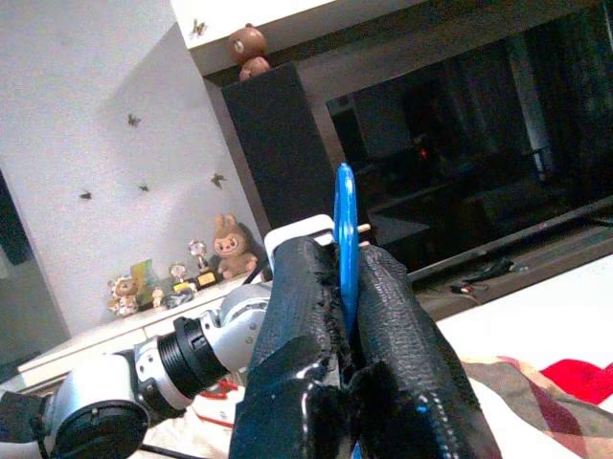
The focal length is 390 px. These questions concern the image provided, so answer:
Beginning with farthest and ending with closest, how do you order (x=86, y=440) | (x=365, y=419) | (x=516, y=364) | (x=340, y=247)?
(x=516, y=364), (x=86, y=440), (x=340, y=247), (x=365, y=419)

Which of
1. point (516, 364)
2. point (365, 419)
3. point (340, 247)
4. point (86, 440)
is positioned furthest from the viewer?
point (516, 364)

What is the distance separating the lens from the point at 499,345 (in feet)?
2.035

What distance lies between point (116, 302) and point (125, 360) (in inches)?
51.37

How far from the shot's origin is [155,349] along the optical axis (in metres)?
0.311

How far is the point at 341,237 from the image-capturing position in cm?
8.1

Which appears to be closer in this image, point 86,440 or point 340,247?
point 340,247

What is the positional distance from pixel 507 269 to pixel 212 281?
38.10 inches

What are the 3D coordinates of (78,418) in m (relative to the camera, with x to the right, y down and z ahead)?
(-0.160, 0.136, 0.270)

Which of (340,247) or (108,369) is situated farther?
(108,369)

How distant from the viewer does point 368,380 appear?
60mm

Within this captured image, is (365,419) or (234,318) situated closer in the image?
(365,419)

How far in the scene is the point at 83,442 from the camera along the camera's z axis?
26.4cm

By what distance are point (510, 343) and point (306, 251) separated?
65.7 cm

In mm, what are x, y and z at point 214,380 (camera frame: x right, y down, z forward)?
(-74, 125, 311)

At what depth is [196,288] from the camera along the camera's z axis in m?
1.379

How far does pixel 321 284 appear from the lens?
0.068 m

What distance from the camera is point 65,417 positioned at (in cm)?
27.0

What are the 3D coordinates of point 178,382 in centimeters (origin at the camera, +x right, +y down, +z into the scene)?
(-9.8, 12.3, 29.9)

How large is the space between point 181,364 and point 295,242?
26.0cm

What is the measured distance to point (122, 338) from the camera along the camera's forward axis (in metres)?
1.064

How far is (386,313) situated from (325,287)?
11 millimetres

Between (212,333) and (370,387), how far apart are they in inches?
10.53
